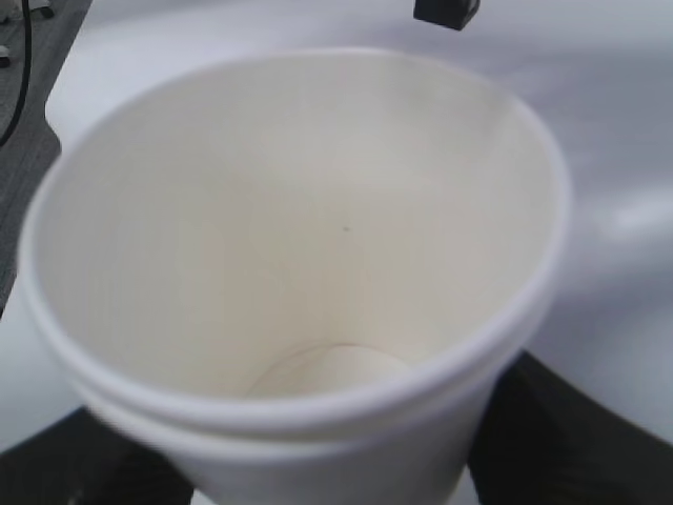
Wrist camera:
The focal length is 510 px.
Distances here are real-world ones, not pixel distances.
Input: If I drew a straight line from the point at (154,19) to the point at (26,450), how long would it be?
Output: ~375 mm
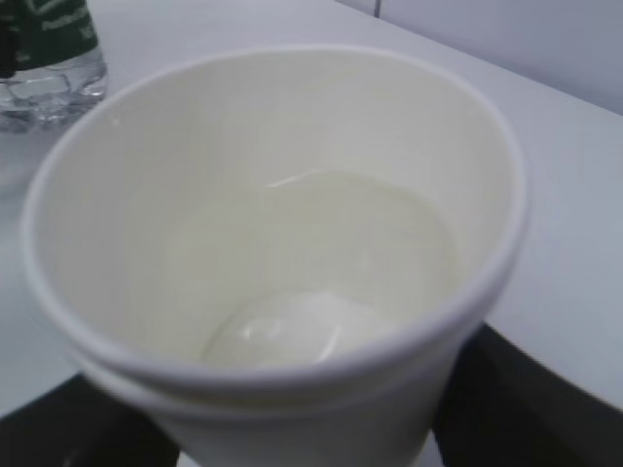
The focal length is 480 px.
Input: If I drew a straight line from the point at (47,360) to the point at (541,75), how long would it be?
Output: ~395 mm
